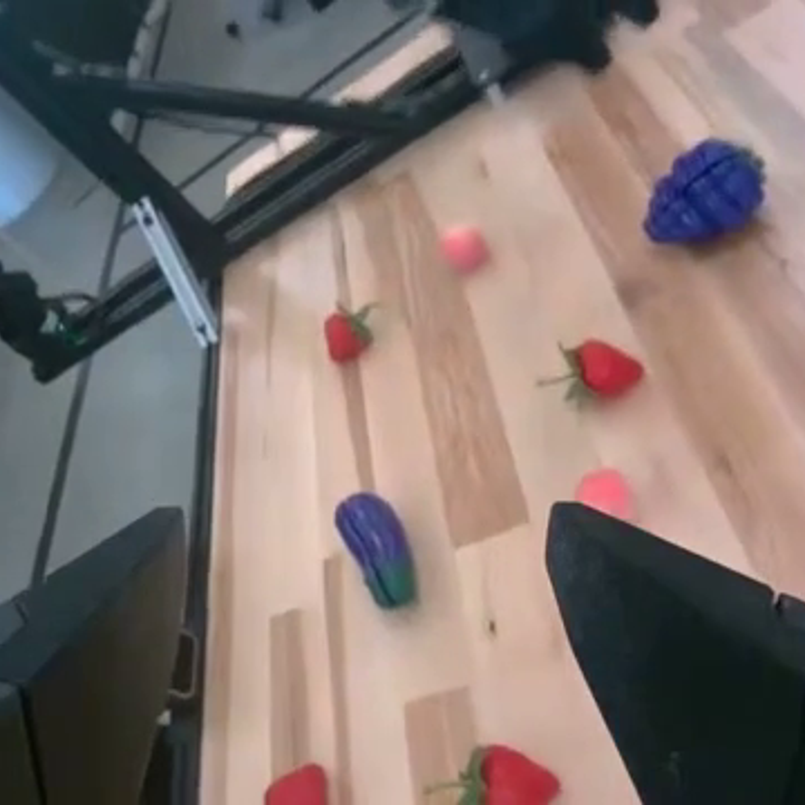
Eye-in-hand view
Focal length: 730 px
Q: lateral offset of the small red strawberry at (607, 372) from the end effector's fingertips. Don't use digits. -> fifteen centimetres to the right
Depth to the small red strawberry at (607, 372), please. Don't use digits. -> thirty-eight centimetres
